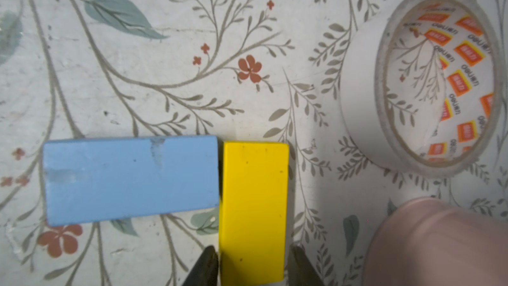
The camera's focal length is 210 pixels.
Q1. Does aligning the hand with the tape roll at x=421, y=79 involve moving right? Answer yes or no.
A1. yes

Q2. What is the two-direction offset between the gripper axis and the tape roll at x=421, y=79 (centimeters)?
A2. 10.7cm right / 5.6cm up

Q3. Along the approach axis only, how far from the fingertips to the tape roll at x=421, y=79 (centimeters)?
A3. 7.7cm

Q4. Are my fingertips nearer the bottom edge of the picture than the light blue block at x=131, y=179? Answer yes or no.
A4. yes

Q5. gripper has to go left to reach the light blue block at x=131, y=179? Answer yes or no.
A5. yes

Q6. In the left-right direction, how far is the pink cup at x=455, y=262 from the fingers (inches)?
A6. 3.6in right

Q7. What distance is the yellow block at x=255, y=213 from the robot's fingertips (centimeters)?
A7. 1.8cm

